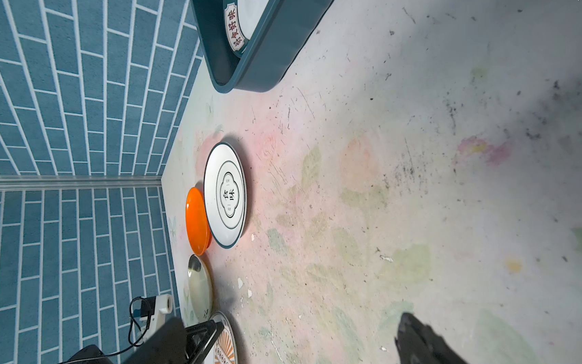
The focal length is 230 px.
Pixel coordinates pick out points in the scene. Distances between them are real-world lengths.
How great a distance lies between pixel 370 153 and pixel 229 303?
399mm

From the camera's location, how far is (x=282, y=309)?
31.7 centimetres

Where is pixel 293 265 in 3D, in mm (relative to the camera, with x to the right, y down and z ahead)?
(4, 104, 298)

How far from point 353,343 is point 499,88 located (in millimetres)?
233

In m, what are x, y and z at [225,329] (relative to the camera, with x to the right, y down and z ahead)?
(-0.131, 0.274, 0.440)

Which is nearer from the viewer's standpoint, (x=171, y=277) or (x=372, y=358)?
(x=372, y=358)

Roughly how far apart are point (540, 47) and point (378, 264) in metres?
0.170

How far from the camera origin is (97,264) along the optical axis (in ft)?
2.335

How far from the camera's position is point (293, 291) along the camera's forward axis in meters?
0.299

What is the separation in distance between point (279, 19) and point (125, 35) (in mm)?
416

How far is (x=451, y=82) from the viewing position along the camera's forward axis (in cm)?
16.8

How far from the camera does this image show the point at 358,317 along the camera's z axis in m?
0.225

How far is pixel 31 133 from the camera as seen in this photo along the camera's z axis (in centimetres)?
57.4

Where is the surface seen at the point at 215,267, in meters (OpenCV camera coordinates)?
(-0.168, 0.179, 0.502)

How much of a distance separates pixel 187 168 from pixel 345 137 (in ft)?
1.723

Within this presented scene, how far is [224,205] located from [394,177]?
0.329 meters

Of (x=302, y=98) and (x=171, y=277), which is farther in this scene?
(x=171, y=277)

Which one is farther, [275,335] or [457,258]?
[275,335]

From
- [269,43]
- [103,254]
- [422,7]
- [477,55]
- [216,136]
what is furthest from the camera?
[103,254]

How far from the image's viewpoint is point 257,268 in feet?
1.203

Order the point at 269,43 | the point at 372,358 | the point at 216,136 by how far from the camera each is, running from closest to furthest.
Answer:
the point at 372,358
the point at 269,43
the point at 216,136

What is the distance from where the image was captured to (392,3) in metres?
0.200

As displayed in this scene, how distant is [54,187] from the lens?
2.395ft
